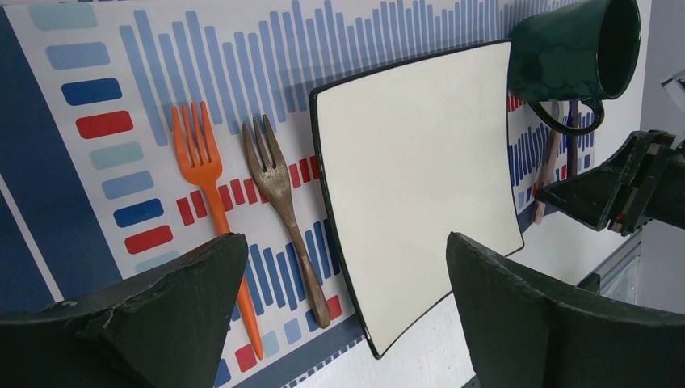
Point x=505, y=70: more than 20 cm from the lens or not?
Yes

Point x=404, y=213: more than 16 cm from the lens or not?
Yes

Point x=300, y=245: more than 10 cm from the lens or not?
Yes

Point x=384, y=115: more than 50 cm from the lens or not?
No

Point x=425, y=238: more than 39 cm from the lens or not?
No

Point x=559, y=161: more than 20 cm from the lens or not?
Yes

